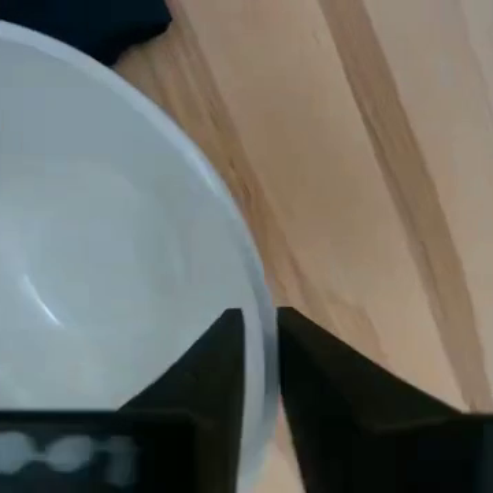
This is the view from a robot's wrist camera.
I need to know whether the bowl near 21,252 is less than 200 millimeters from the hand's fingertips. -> yes
